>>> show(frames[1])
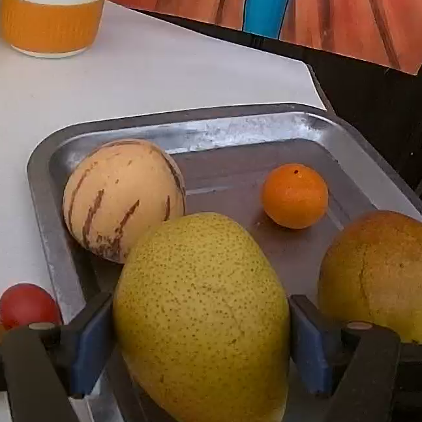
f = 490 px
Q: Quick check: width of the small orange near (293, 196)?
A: about 3.4 centimeters
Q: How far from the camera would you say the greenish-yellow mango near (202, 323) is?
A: about 11.7 centimeters
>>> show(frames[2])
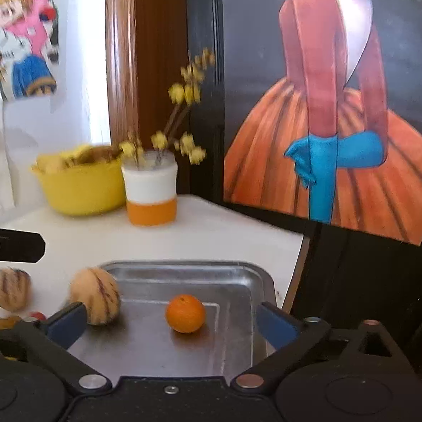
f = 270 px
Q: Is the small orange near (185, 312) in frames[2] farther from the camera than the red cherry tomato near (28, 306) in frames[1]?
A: yes
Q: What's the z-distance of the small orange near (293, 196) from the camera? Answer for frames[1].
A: about 23.0 centimeters
